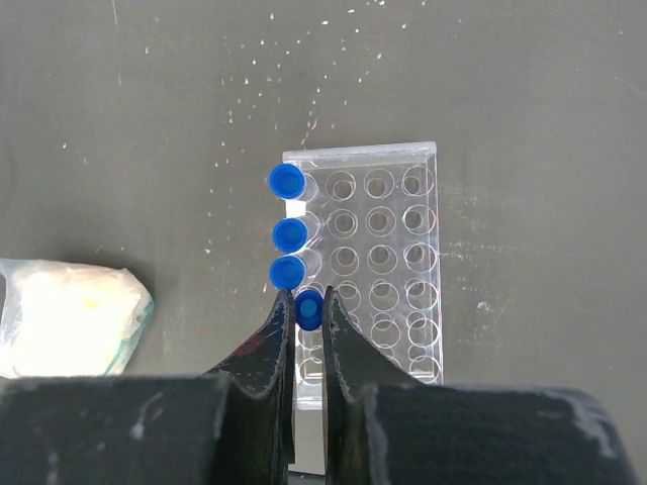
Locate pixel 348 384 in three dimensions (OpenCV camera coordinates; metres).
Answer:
(0.004, 0.024, 0.069)

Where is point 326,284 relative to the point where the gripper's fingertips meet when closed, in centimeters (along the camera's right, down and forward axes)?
(0.5, 0.3, 8.6)

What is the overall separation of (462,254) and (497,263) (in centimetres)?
2.1

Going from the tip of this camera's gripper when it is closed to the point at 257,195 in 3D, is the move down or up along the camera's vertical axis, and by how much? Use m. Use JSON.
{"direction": "up", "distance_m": 0.050}

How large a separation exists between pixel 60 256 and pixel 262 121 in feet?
0.509

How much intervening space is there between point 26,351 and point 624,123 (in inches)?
13.79

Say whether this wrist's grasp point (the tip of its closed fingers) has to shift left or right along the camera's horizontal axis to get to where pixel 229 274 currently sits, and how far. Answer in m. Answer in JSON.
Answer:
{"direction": "left", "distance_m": 0.053}

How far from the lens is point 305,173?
0.757 feet

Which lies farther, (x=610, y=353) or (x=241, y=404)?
(x=610, y=353)

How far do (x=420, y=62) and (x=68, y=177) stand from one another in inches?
8.80

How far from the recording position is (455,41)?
21.7cm

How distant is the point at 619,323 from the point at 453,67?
0.172 metres

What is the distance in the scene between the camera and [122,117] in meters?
0.239

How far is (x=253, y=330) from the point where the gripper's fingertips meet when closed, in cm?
10.5

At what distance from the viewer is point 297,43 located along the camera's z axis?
22.6 centimetres

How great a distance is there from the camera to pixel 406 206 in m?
0.227

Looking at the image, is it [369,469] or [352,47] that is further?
[352,47]

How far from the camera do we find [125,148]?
0.789 ft

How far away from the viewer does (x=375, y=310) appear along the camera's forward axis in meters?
0.233

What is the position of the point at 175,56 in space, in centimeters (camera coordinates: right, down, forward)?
(-8.8, -11.3, 23.3)

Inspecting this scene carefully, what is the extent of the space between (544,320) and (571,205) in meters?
0.067

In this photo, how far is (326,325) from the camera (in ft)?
0.354

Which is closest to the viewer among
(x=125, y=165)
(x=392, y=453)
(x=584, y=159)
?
(x=392, y=453)

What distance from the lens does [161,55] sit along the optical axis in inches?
9.21

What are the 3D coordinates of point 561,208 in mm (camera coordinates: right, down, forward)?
(133, -21, 219)

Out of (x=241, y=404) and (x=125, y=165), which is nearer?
(x=241, y=404)

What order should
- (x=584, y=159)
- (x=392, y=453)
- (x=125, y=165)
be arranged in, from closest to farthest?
(x=392, y=453) → (x=584, y=159) → (x=125, y=165)
